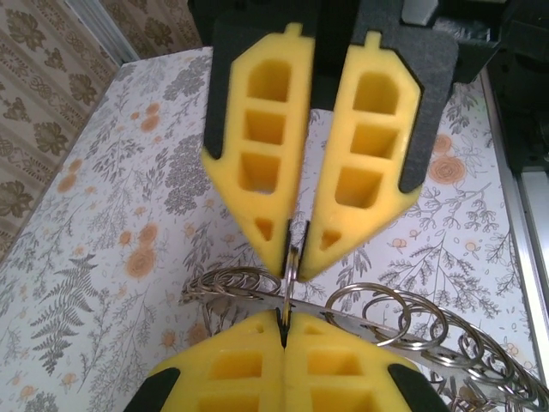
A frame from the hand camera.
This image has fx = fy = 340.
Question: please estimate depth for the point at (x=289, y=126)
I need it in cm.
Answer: 8.5 cm.

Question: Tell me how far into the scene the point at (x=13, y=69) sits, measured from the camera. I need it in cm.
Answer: Around 59.0 cm.

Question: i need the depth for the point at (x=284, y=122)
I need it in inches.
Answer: Estimated at 3.4 in.

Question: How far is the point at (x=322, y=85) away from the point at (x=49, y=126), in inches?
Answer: 27.8 in or so.

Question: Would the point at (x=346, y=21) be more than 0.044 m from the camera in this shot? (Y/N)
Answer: Y

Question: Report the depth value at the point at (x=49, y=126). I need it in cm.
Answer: It's roughly 64.9 cm from the lens.

